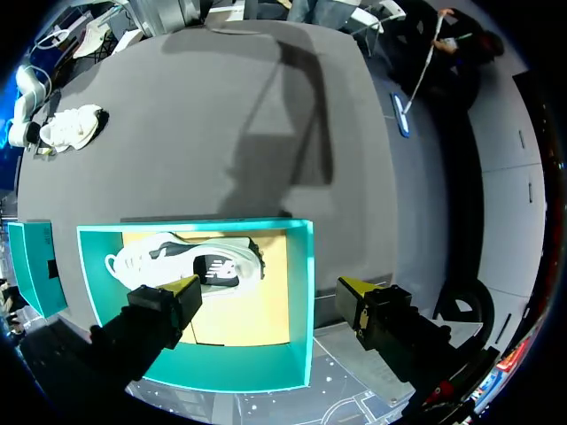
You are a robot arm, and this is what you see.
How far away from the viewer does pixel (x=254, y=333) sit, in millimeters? 339 mm
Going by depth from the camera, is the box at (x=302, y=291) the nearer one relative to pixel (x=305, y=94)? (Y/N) Y
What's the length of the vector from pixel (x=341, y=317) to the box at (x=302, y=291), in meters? 0.215 m
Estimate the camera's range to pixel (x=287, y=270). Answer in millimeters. 352 mm
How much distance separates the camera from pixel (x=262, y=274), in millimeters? 281 mm
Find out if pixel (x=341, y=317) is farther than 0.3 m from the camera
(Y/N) Y
